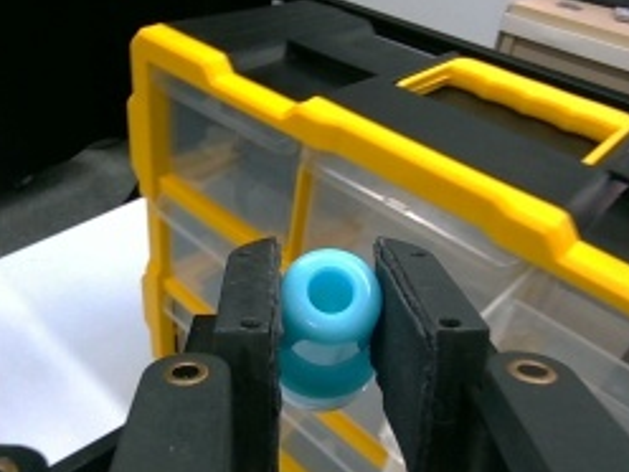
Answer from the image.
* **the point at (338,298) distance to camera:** 10 cm
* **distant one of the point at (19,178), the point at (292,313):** the point at (19,178)
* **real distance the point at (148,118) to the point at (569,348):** 27 cm
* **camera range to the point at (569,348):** 20 cm
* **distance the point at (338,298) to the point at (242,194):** 24 cm
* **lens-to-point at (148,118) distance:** 35 cm
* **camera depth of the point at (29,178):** 171 cm
